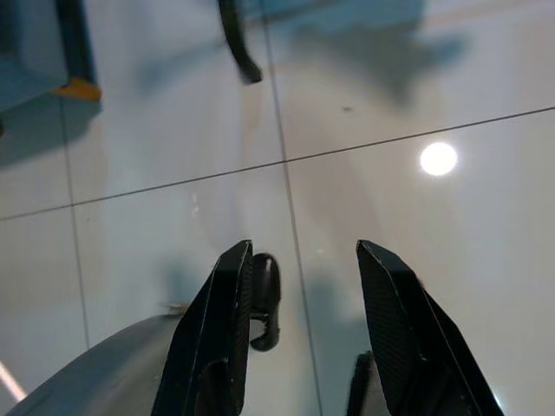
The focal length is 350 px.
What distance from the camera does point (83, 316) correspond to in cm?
82.1

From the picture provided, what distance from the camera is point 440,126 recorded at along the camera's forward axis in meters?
0.616

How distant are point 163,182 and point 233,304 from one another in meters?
0.723

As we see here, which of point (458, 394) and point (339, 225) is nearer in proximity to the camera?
point (458, 394)

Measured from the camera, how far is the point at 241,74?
27.70 inches

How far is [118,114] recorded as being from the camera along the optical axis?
2.625 ft

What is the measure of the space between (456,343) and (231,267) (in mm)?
55

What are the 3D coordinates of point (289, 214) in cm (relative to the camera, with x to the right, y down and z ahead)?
(2.1, 2.3, 67.8)

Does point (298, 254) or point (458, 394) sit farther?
point (298, 254)

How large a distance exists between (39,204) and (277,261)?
636 millimetres

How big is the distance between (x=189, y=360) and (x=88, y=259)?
0.875 metres

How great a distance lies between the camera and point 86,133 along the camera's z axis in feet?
2.719

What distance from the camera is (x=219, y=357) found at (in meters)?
0.069

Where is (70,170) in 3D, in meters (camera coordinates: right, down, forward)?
(-0.504, -0.078, 0.836)

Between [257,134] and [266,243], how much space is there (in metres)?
0.215

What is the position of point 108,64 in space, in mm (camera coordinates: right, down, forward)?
(-403, -327, 818)

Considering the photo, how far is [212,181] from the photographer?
2.366ft

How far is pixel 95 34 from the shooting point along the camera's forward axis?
0.822 m

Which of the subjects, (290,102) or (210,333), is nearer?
(210,333)

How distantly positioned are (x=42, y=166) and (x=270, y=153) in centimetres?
60.7

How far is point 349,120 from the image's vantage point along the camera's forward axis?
655 millimetres
